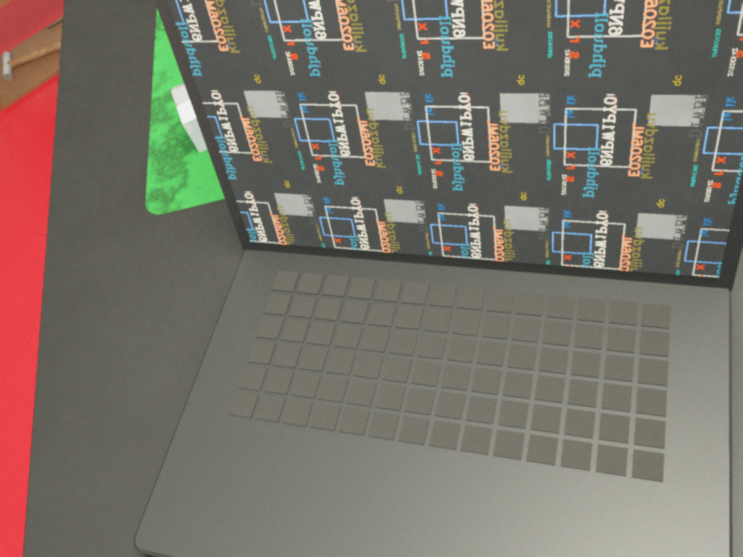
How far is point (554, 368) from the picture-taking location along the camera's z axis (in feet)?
1.495

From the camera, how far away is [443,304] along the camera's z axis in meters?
0.496

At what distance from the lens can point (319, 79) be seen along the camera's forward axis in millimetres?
437

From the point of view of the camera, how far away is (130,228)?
0.614m

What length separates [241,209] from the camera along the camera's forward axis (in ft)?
1.742

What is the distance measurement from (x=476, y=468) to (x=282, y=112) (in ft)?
0.794

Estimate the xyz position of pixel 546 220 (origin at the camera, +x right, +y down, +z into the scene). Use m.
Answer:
(0.107, -0.036, 0.462)

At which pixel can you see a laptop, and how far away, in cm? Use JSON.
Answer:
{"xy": [464, 280], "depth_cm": 50.4}

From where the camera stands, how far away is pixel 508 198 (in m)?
0.459

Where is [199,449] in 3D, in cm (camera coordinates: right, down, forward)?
(-10.9, 10.8, 47.9)

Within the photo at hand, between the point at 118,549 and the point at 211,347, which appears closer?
the point at 118,549

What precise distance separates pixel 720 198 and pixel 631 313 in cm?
8.7

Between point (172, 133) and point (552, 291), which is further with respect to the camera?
point (172, 133)

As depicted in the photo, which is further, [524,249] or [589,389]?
[524,249]

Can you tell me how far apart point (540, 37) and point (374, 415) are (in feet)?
0.780

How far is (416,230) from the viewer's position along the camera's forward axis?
0.498 metres

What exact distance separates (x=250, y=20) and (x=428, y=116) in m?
0.113

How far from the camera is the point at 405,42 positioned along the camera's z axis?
15.98 inches
